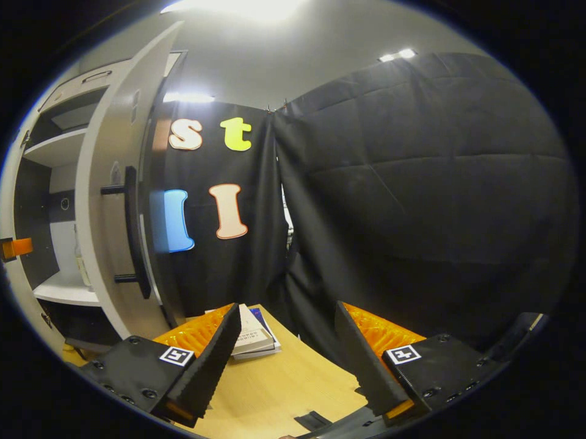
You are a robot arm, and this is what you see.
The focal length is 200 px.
How far back from the lens is the spot at x=259, y=177?
Answer: 111.0 centimeters
distance camera the spot at x=423, y=267
Answer: 52.6 centimeters
From the camera's point of view, is the spot at x=235, y=124 or the spot at x=358, y=254 farther away?
Answer: The spot at x=235, y=124
